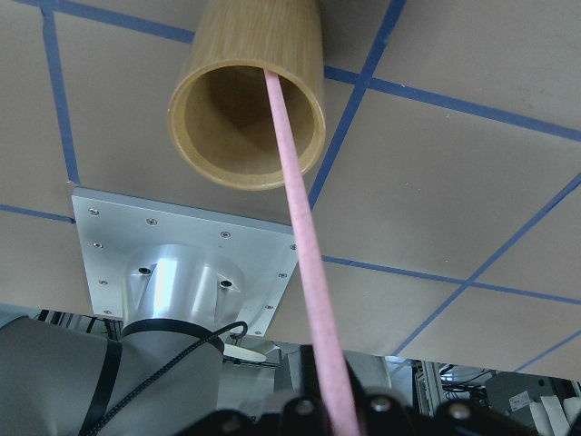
<question>What's the z-distance of pixel (353, 421) from the camera in inches?</question>
<answer>4.5</answer>
<question>Which one is closer up, pixel (144, 402) or pixel (99, 238)?</question>
<answer>pixel (144, 402)</answer>
<question>i need the depth for pixel (62, 20)
Report lengths in inches.</question>
<answer>11.8</answer>
